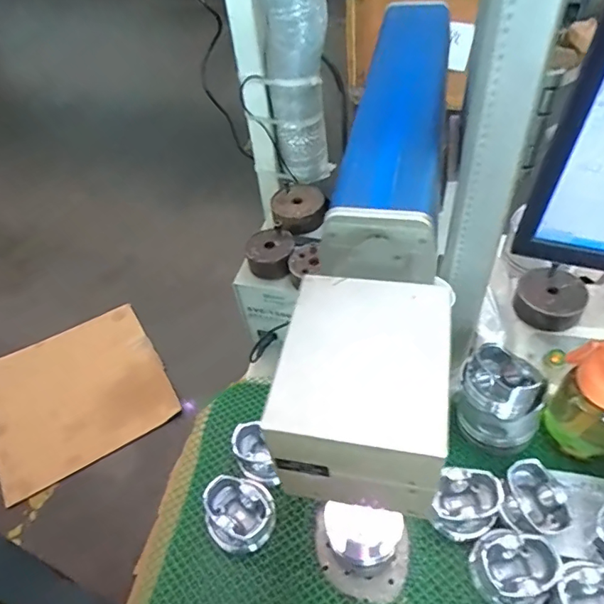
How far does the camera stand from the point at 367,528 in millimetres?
531

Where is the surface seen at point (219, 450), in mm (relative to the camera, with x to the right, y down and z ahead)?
(-112, 203, 678)

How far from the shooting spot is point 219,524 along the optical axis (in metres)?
0.57

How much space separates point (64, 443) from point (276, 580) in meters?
1.16

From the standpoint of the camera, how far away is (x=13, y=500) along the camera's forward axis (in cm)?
131.9

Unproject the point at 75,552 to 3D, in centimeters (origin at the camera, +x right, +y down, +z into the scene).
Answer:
(-63.1, 69.9, 138.8)

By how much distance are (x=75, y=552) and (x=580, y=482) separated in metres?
1.33

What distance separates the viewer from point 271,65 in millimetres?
752

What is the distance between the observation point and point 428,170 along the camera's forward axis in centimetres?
43.0

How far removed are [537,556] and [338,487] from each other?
0.37 metres

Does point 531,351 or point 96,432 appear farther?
point 96,432

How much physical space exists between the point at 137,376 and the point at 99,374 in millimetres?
136

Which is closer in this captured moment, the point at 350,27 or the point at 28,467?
the point at 28,467

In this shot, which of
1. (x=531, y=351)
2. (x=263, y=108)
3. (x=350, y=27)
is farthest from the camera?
(x=350, y=27)

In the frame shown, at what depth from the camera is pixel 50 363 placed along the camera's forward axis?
67.15 inches

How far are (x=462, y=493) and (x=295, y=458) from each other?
395 millimetres

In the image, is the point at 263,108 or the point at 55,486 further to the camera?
the point at 55,486

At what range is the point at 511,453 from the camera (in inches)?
25.25

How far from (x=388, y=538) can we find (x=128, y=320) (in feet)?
5.01

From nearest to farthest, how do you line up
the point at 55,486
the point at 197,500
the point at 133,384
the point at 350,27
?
the point at 197,500 → the point at 55,486 → the point at 133,384 → the point at 350,27

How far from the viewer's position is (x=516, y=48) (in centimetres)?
40.2

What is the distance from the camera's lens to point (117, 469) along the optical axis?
4.820 ft

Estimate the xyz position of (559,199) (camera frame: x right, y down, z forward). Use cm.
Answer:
(25.7, -10.3, 49.7)
